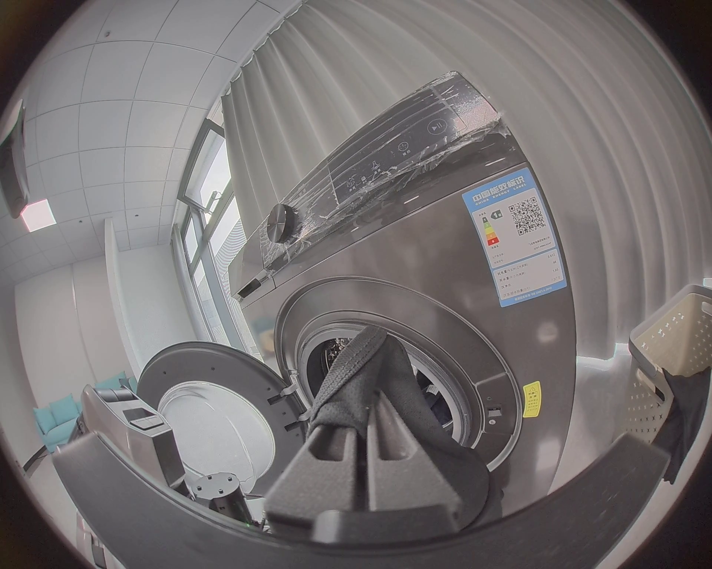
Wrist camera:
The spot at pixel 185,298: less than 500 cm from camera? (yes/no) Yes.
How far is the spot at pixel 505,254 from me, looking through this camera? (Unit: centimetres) 13.8
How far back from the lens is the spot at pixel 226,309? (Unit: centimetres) 240.9
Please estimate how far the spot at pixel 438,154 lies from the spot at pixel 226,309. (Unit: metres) 3.009
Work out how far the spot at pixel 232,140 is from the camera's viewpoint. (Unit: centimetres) 113.8
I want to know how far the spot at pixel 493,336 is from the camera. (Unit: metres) 0.158
